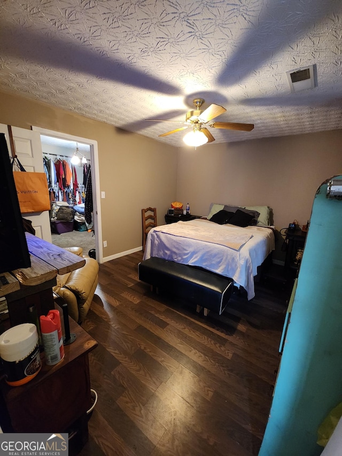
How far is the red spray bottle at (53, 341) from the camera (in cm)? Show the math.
Endpoints: (49, 310), (56, 364)
Physical size ≈ 22.4 cm
Size in the image = √((56 − 49)² + (364 − 310)²) = 54 px
Focal length ≈ 180 px
Depth = focal length × physical size / size in the image = 180 × 22.4 / 54 = 74.7 cm
